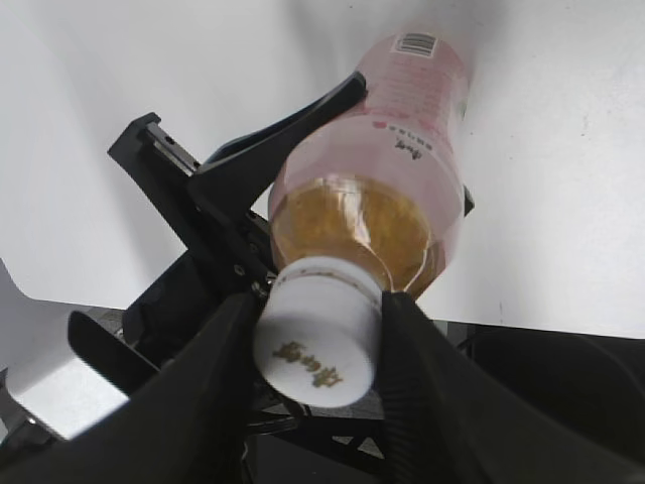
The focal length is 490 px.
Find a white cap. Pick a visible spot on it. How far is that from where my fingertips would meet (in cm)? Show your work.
Where the fingertips would meet: pixel (319, 327), depth ≈ 12.1 cm
White cap: pixel (316, 342), depth ≈ 10.4 cm
Forward = object depth - fingertip depth = 10.4 - 12.1 = -1.7 cm
Right of the fingertips ≈ 0.0 cm
Down from the fingertips ≈ 0.0 cm
Straight-line distance = sqrt(forward^2 + right^2 + down^2) = sqrt((-1.7)^2 + 0.0^2 + 0.0^2) = 1.7 cm
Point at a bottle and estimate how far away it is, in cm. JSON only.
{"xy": [366, 201], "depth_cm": 13.1}
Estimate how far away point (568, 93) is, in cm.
26.4
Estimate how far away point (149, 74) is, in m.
0.376
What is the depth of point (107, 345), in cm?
15.7
